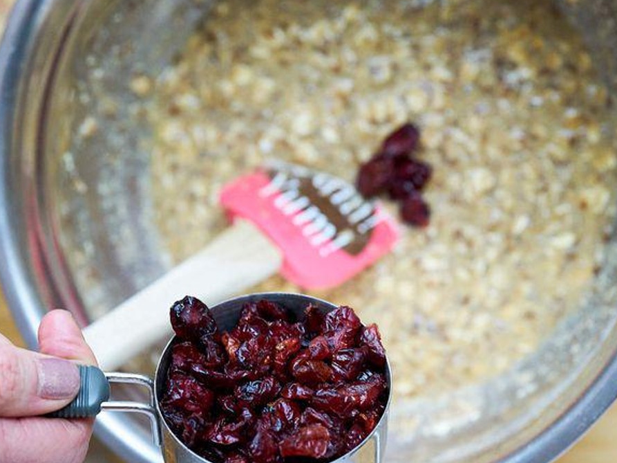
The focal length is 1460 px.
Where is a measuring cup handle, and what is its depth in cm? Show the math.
Position in the image: (102, 401)
Opposite edges: (45, 414), (155, 405)
Apparent size = sqrt((155 - 45)^2 + (414 - 405)^2) = 110 px
Real size: about 3.3 cm
Depth = focal length * real size / apparent size = 1460 * 3.3 / 110 = 43.8 cm
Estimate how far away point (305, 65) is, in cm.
61.6
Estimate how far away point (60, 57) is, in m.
0.553
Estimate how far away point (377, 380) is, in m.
0.462
